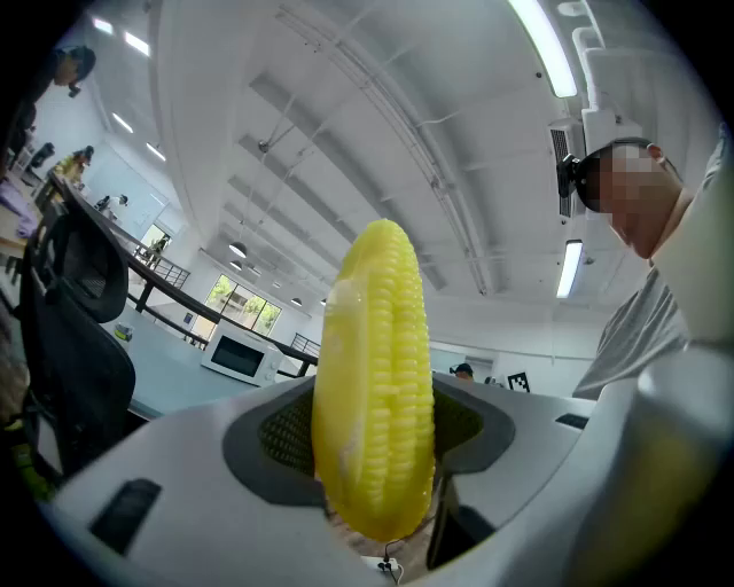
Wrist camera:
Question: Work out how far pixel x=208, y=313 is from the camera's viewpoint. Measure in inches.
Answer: The camera is 38.5 inches from pixel x=208, y=313.

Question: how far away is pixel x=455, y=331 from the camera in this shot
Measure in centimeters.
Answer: Roughly 395.6 centimeters from the viewpoint.

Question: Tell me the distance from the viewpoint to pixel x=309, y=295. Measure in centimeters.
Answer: Roughly 771.4 centimeters.

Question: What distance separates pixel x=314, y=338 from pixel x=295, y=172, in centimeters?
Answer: 604.2 centimeters

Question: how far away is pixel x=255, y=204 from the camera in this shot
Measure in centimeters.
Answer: The depth is 394.5 centimeters.

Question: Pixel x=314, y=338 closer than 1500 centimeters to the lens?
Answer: Yes.

